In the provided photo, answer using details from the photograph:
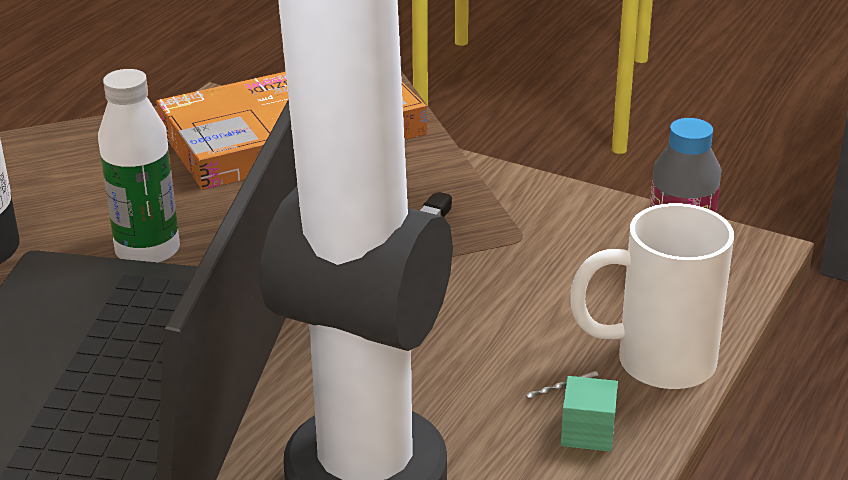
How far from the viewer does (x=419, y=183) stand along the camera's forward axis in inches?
46.77

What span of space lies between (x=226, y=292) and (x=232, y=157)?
0.398 meters

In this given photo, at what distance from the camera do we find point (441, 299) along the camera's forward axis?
81.3 cm

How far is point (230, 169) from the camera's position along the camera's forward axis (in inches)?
46.56

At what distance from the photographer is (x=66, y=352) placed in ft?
3.237

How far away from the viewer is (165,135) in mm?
1058

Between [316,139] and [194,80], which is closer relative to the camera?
[316,139]

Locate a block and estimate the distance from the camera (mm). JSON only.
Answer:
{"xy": [589, 413], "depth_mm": 905}

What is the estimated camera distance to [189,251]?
1.108 meters

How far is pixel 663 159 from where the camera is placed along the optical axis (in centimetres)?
105.2

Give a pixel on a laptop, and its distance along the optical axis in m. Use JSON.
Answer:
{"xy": [113, 343], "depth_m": 0.993}

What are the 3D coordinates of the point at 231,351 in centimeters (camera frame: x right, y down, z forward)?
(-11.2, 6.5, 85.0)

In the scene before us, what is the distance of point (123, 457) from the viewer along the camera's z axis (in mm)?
898

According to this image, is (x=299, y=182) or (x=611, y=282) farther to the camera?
(x=611, y=282)

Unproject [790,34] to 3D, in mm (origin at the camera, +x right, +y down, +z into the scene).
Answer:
(784, -440, 3129)

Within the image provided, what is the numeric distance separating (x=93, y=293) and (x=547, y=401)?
33.4 centimetres

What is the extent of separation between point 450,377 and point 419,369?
0.023m

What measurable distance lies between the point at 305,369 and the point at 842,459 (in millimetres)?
1240
